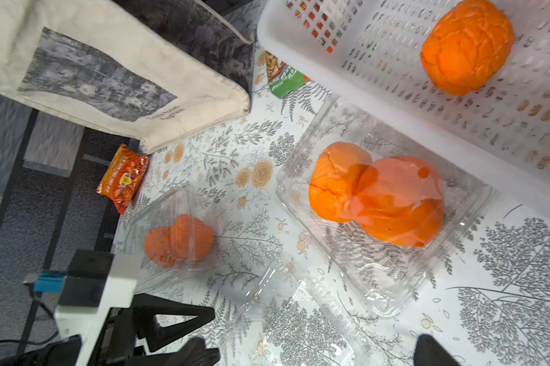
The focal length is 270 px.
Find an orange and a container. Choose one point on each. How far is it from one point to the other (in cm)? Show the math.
Orange: at (467, 45), depth ≈ 22.3 cm
Container: at (384, 270), depth ≈ 26.9 cm
Difference across the image ≈ 19.4 cm
Depth difference = 26.9 − 22.3 = 4.6 cm
Distance = √(difference across the image² + depth difference²) = √(19.4² + 4.6²) = 19.9 cm
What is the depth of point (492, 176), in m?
0.145
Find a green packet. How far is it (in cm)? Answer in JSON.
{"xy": [286, 78], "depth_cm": 40.6}
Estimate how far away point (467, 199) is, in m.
0.241
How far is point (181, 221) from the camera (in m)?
0.397
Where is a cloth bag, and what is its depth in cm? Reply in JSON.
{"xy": [91, 40], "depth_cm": 34.0}
